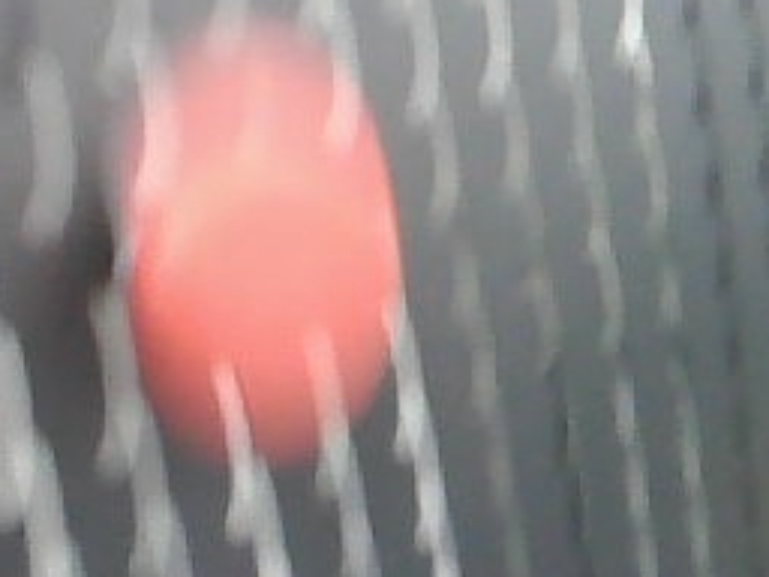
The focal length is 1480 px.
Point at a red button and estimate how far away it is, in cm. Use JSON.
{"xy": [262, 232], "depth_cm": 18.6}
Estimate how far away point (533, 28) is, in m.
0.250
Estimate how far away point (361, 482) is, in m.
0.238
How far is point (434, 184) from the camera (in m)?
0.240
